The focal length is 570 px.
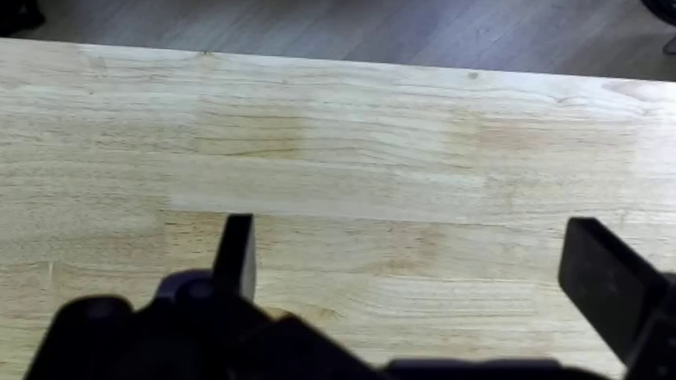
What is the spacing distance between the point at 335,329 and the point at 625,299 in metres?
0.421

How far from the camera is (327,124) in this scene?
1.626 feet

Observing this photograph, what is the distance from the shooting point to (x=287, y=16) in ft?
3.849

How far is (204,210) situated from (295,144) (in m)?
0.099

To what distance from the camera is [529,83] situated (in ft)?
1.673

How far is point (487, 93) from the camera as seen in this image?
0.507 meters

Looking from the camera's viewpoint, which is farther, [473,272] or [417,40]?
[417,40]

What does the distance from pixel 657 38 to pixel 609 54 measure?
11.9cm

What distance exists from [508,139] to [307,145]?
180 mm

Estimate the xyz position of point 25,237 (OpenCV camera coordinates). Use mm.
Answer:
(-273, 41, 484)

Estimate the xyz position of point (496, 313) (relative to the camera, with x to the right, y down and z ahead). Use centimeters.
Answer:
(14.8, 11.6, 55.2)

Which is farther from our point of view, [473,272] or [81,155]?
[473,272]

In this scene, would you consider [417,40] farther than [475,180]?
Yes

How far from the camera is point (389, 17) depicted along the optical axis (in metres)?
1.192

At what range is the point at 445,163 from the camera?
51.5 centimetres

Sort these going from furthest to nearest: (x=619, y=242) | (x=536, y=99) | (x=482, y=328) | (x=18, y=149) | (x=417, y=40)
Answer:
(x=417, y=40), (x=482, y=328), (x=536, y=99), (x=18, y=149), (x=619, y=242)

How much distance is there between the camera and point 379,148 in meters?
0.505

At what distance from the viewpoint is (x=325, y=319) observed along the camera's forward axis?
533mm

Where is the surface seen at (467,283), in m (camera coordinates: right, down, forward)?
(0.120, 0.086, 0.542)

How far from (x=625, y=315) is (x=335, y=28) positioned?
43.97 inches

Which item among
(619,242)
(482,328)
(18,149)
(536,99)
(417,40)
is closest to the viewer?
(619,242)

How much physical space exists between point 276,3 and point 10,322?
2.798 ft

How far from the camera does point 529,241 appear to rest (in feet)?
1.773
